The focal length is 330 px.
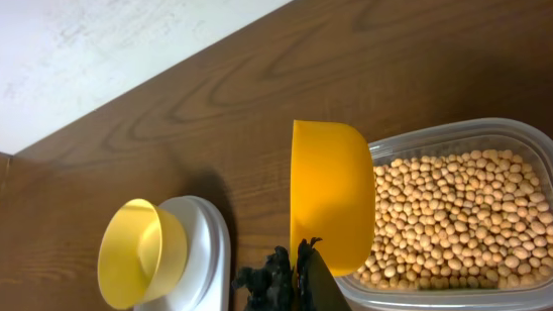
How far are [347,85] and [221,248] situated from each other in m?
0.234

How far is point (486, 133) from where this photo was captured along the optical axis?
21.7cm

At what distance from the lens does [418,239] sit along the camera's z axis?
22.9 centimetres

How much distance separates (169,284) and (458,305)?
28.0 centimetres

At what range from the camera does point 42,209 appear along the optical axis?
734 mm

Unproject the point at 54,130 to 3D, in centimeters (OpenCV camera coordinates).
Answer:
(-53.7, -6.0, 80.3)

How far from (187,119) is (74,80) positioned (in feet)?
0.896

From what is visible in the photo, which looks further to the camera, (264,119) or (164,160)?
(164,160)

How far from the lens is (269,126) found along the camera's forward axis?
419 mm

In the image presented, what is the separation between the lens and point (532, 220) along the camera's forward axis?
19.9 cm

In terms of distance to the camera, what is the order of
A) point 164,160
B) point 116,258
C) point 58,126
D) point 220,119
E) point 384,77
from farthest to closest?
point 58,126 → point 164,160 → point 220,119 → point 116,258 → point 384,77

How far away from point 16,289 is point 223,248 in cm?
60.1

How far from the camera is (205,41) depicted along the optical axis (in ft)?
1.776

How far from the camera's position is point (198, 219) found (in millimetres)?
382

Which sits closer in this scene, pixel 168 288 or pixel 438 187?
pixel 438 187

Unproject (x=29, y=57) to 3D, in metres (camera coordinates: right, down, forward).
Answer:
(-0.418, -0.167, 0.564)

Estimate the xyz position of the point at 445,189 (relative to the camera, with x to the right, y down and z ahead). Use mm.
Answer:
(122, 24, 231)

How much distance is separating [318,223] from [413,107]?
25.0cm

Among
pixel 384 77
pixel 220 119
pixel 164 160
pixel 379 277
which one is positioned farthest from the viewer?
pixel 164 160

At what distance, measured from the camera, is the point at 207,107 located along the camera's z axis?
502 mm

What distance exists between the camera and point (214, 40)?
1.771 ft

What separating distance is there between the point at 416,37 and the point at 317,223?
0.305 meters

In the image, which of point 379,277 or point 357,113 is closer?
point 379,277
